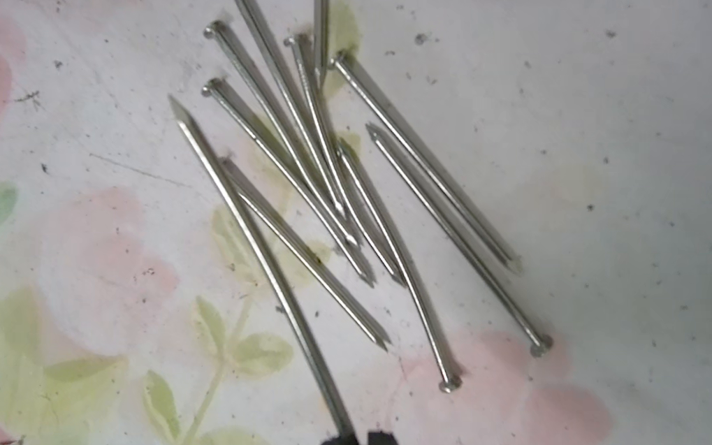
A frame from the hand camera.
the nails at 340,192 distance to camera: 13.9 cm
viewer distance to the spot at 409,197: 13.4 cm
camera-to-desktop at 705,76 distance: 10.8 cm
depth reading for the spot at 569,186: 12.2 cm
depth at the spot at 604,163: 11.8 cm
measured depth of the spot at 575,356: 13.2 cm
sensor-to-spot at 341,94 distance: 13.3 cm
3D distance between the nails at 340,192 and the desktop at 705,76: 9.4 cm
